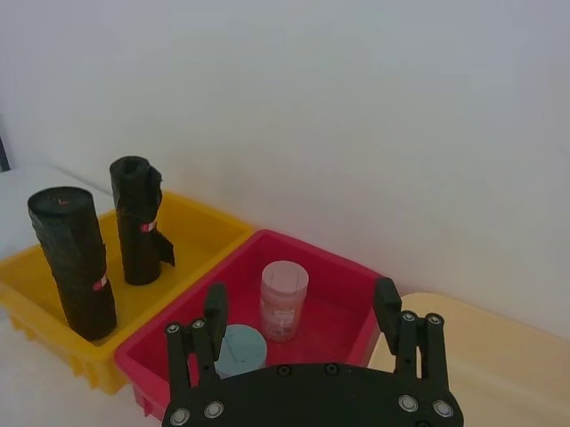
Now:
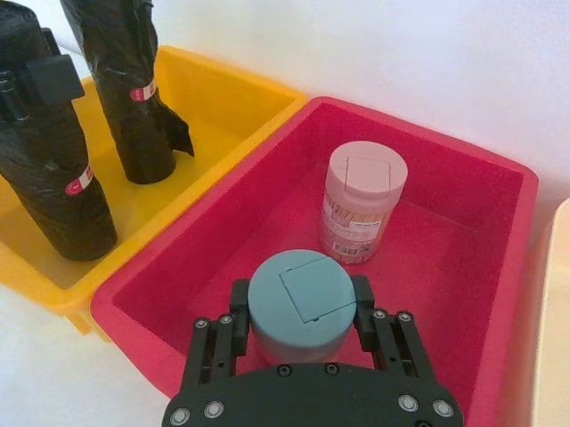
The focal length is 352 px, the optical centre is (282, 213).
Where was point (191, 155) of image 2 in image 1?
[173, 265]
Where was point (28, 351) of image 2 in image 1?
[49, 402]
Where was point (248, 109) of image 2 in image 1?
[215, 235]
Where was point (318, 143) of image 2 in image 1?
[261, 259]
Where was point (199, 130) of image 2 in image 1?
[180, 248]
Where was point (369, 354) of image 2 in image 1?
hidden
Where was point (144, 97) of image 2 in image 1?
[148, 229]
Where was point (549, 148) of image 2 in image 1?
[397, 266]
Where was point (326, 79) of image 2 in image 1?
[267, 218]
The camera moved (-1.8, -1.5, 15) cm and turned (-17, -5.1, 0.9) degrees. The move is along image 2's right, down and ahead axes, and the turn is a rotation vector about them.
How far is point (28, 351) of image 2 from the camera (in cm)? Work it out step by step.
Same point in image 1: (49, 402)
Lens distortion: small
Corrected for the turn = (49, 402) rotated by (17, 5.1, -0.9) degrees = (114, 280)
Disparity in x = 114 - 28 = 86 px
Pixels from centre = 114 - 282 = -168 px
Depth = (focal length * move right - pixels from centre * move ahead) / disparity = (352 * (-1.8) - (-168) * 15) / 86 = (-633.6 - (-2520)) / 86 = 1886.4 / 86 = 21.9 cm
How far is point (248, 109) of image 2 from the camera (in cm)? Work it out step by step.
Same point in image 1: (215, 235)
Lens distortion: small
Corrected for the turn = (215, 235) rotated by (17, 5.1, -0.9) degrees = (245, 130)
Disparity in y = 130 - 109 = 21 px
Pixels from centre = 130 - 213 = -83 px
Depth = (focal length * move down - pixels from centre * move ahead) / disparity = (352 * (-1.5) - (-83) * 15) / 21 = (-528 - (-1245)) / 21 = 717 / 21 = 34.1 cm
